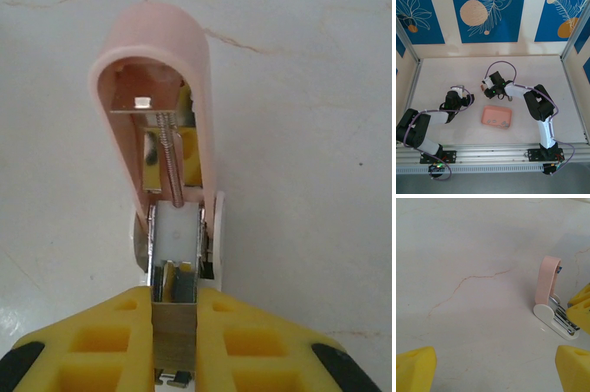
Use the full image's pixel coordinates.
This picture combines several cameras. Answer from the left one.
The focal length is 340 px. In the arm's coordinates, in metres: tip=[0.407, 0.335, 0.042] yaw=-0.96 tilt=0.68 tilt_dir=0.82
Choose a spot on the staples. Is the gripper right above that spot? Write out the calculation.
Staples: pixel (174, 341)
Spot straight below the gripper: (176, 305)
Offset right in the picture ≈ 0.001 m
Offset up in the picture ≈ -0.008 m
Picture right, in the arm's axes = (cos(yaw), sin(yaw)) = (cos(-0.96), sin(-0.96)) = (0.574, -0.819)
Picture up, in the arm's axes = (-sin(yaw), cos(yaw)) = (0.819, 0.574)
Move = offset right * picture right + offset up * picture up = 0.001 * (0.574, -0.819) + (-0.008) * (0.819, 0.574) = (-0.006, -0.005) m
Goal = tip + move = (0.407, 0.335) + (-0.006, -0.005) = (0.401, 0.330) m
Length of the move = sqrt((-0.006)^2 + (-0.005)^2) = 0.008 m
Lined up (within 0.02 m)? 0.008 < 0.02, so yes
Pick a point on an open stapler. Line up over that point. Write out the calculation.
Open stapler: pixel (157, 89)
Spot straight below the gripper: (176, 305)
Offset right in the picture ≈ 0.002 m
Offset up in the picture ≈ 0.045 m
Picture right, in the arm's axes = (cos(yaw), sin(yaw)) = (cos(-0.96), sin(-0.96)) = (0.574, -0.819)
Picture up, in the arm's axes = (-sin(yaw), cos(yaw)) = (0.819, 0.574)
Move = offset right * picture right + offset up * picture up = 0.002 * (0.574, -0.819) + 0.045 * (0.819, 0.574) = (0.038, 0.024) m
Goal = tip + move = (0.407, 0.335) + (0.038, 0.024) = (0.445, 0.359) m
Length of the move = sqrt(0.038^2 + 0.024^2) = 0.045 m
Lined up before the move (within 0.02 m)? 0.045 >= 0.02, so no
